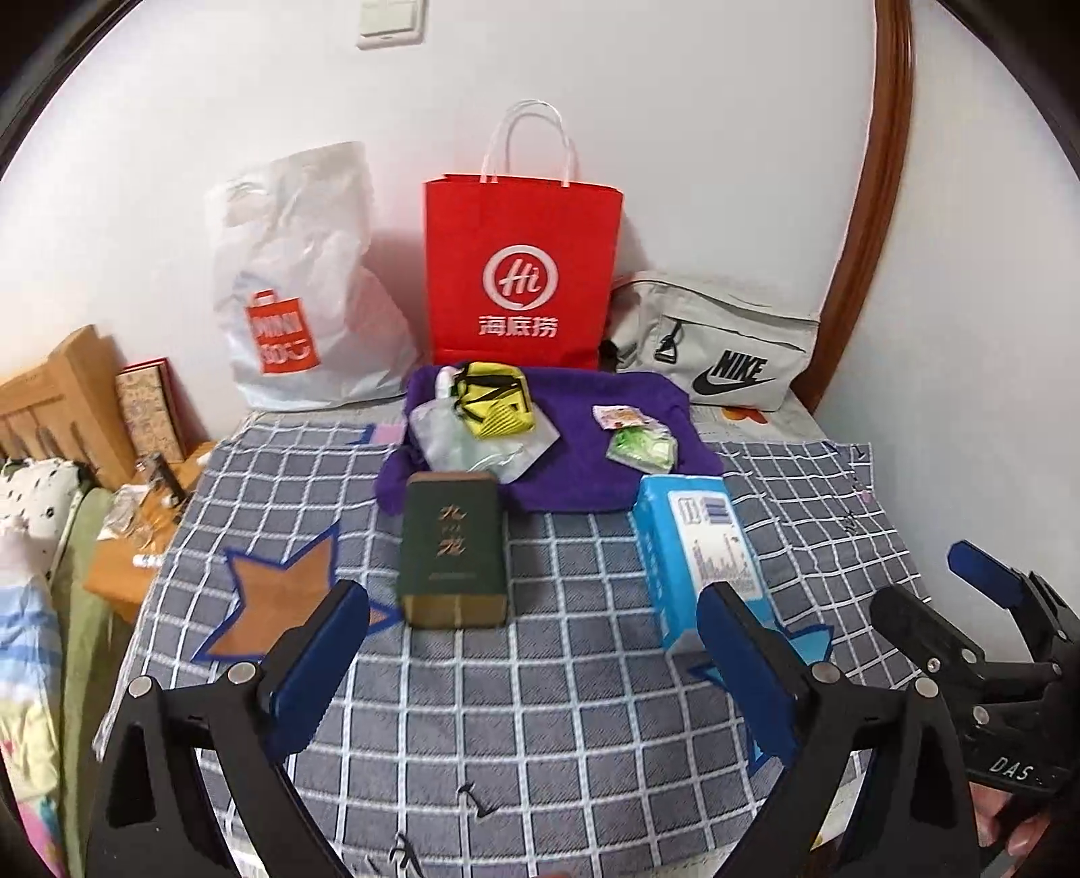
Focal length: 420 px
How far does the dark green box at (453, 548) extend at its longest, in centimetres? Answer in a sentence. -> Lengthwise, the dark green box at (453, 548) comes in at around 13.1 cm.
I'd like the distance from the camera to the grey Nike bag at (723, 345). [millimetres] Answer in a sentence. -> From the viewpoint of this photo, the grey Nike bag at (723, 345) is 514 mm away.
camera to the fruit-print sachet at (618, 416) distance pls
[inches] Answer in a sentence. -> The fruit-print sachet at (618, 416) appears at a camera distance of 18.9 in.
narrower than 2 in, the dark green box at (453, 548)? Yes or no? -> no
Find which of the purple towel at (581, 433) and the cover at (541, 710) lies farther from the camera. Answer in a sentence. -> Comparing how far the purple towel at (581, 433) and the cover at (541, 710) are from the camera, the farther is the purple towel.
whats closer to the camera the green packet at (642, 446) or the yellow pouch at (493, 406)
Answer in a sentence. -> In the comparison between the green packet at (642, 446) and the yellow pouch at (493, 406), the closer to the camera is the yellow pouch.
